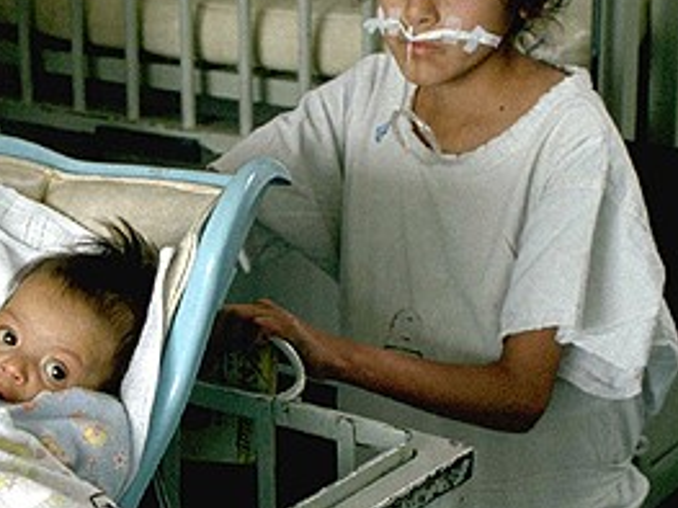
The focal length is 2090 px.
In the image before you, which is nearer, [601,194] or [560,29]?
[601,194]

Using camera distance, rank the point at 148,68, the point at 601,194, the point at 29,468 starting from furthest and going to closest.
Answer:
1. the point at 148,68
2. the point at 601,194
3. the point at 29,468

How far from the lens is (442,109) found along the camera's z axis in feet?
6.63

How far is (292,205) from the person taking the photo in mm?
2080

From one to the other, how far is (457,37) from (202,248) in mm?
399

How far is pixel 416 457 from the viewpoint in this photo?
1561 millimetres

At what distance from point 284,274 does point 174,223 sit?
869 millimetres

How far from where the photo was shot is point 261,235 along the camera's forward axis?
6.91ft

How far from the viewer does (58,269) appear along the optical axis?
166 cm

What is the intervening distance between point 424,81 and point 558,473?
1.31 feet

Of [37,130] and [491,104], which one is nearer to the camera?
[491,104]

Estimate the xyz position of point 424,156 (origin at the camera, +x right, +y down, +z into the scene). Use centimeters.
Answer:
(8, -9, 200)

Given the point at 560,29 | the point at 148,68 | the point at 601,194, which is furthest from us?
the point at 148,68

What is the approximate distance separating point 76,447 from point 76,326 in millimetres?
118

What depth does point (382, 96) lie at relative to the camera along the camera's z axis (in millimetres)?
2060

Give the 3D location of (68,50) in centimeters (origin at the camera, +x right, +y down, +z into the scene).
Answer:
(-36, -27, 278)

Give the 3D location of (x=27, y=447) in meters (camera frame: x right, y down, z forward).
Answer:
(-0.22, 0.14, 1.47)

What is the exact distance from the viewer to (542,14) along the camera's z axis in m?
2.01

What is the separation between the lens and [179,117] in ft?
8.87

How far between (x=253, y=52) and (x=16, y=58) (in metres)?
0.42

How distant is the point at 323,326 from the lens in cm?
265

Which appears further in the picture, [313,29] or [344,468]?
[313,29]

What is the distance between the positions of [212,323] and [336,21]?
911mm
